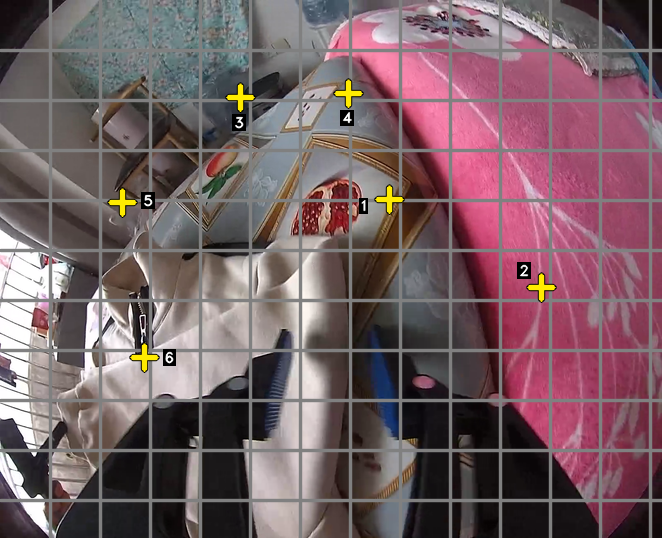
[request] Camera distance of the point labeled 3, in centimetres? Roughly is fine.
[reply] 117 cm
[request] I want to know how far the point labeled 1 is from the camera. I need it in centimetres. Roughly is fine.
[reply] 14 cm
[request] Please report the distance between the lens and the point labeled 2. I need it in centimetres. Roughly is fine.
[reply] 10 cm
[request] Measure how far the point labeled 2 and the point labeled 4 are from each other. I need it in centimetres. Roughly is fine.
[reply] 23 cm
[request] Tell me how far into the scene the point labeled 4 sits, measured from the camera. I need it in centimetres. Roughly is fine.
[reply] 20 cm
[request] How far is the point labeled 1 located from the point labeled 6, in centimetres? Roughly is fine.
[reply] 25 cm
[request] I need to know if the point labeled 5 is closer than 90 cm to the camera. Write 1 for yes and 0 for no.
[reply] 0
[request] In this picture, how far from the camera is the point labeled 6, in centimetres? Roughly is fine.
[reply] 19 cm
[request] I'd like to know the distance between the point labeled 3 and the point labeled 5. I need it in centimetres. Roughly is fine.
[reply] 96 cm
